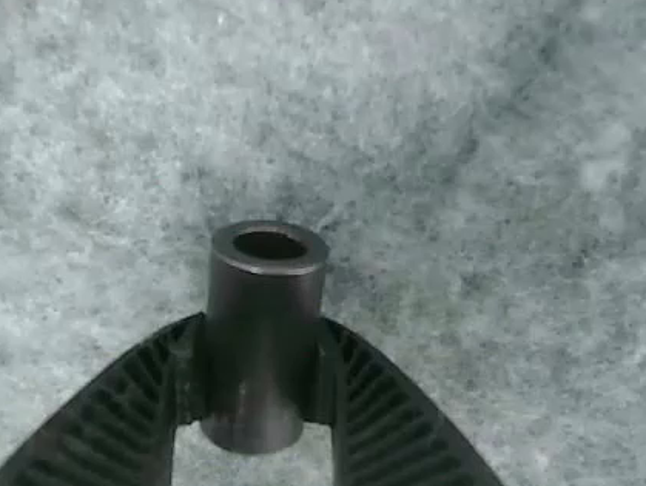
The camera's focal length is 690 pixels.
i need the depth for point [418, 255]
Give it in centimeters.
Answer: About 12.8 centimeters
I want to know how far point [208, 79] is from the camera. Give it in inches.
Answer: About 4.6 inches
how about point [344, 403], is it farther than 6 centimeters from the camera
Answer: Yes
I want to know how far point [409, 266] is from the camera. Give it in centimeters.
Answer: About 12.8 centimeters
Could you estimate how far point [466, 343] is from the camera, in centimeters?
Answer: About 13.3 centimeters
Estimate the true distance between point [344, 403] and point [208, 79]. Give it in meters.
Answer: About 0.058 meters
